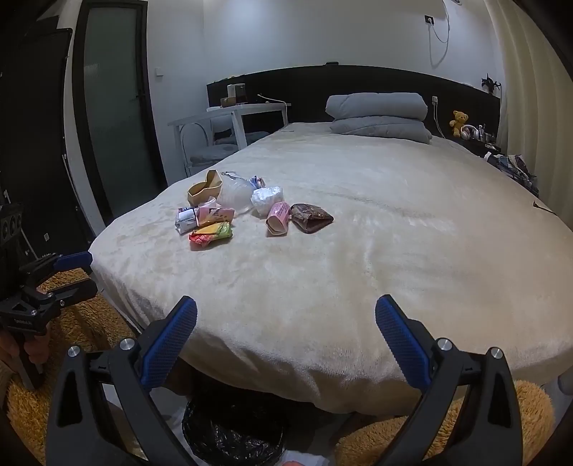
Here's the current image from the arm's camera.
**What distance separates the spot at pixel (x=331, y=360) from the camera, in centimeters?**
19.9 centimetres

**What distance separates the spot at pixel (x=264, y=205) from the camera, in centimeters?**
39.0 centimetres

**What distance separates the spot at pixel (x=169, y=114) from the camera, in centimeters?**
156.6 centimetres

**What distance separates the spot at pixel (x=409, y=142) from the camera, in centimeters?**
101.7 centimetres

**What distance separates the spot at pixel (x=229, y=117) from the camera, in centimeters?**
192.5 centimetres

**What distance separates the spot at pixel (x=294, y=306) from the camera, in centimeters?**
24.4 centimetres

